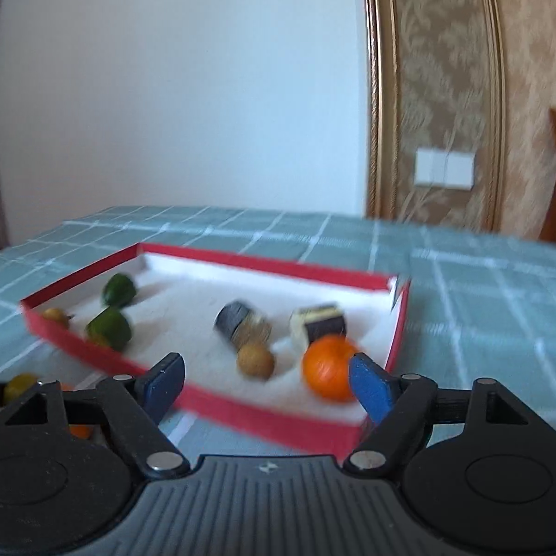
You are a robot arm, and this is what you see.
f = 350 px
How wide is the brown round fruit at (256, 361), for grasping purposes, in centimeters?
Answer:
Around 2.6cm, I'd say.
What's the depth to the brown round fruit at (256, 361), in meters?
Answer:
The camera is 0.228m from the brown round fruit at (256, 361).
